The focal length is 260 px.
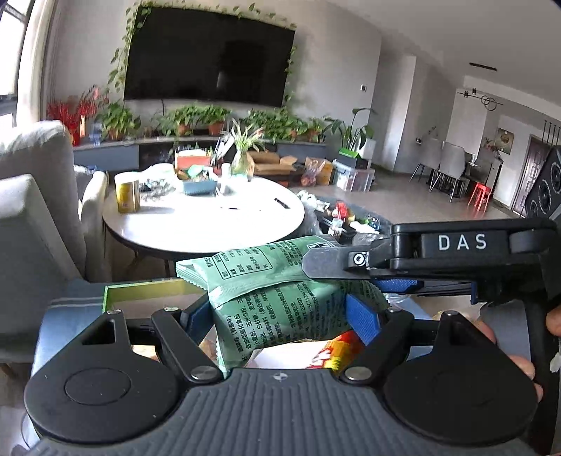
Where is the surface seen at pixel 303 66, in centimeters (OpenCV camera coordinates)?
(25.0, -186.2, 247.1)

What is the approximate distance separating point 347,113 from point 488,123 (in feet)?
11.445

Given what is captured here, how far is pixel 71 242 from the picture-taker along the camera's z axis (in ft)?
1.417

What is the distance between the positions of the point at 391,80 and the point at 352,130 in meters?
1.536

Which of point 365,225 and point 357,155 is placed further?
point 357,155

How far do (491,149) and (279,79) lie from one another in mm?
4659

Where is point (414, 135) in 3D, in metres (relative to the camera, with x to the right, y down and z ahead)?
(2.345, -1.755, 3.959)

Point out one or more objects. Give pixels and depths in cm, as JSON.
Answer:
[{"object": "round white table", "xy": [207, 218], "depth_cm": 79.9}, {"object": "green box", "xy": [147, 293], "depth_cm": 26.9}, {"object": "red snack packet", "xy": [337, 351], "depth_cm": 20.6}, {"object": "yellow can", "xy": [127, 196], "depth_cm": 72.9}]

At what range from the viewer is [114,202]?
2.622 ft

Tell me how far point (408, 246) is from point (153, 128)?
2.478 metres

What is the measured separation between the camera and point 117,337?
71 millimetres

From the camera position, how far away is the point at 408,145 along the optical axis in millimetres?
4005

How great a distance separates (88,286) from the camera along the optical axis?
321 millimetres

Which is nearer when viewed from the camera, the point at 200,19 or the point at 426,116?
the point at 200,19

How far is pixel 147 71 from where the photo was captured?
173.7 centimetres

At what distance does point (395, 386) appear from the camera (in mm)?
52

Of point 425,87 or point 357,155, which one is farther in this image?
point 425,87

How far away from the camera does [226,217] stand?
825mm
